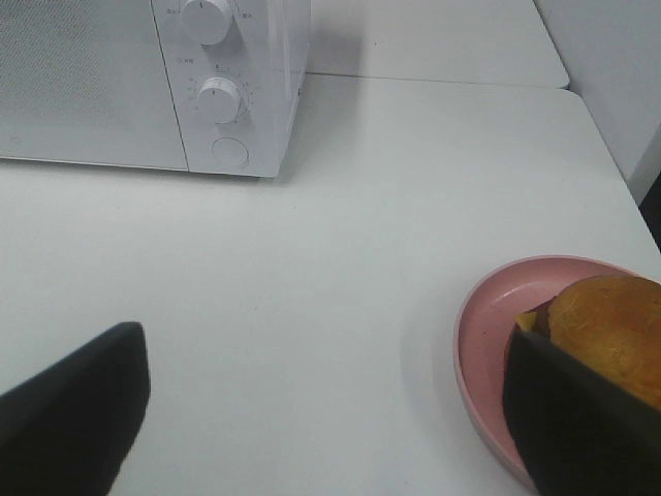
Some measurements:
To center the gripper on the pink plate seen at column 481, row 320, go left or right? right
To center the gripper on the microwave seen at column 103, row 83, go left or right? left
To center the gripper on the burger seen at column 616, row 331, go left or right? right
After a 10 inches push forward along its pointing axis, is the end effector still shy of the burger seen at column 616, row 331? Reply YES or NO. NO
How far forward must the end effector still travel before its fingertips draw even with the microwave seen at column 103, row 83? 15.0 inches
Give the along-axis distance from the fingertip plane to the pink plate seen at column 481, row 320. 10.0 inches
